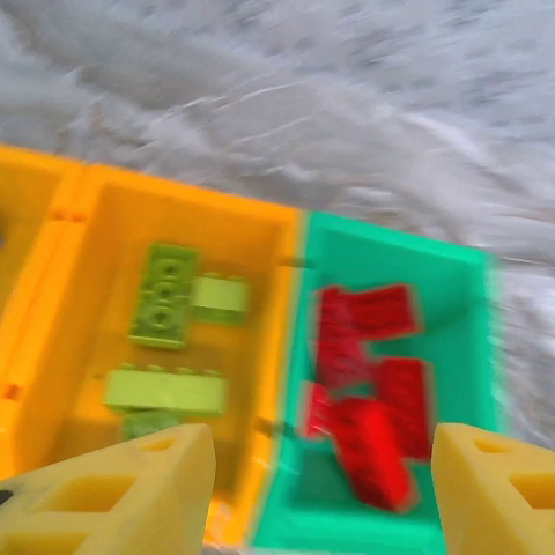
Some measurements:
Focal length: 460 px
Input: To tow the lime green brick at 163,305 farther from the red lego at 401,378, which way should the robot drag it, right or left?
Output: left
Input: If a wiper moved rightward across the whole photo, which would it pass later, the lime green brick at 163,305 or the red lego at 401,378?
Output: the red lego
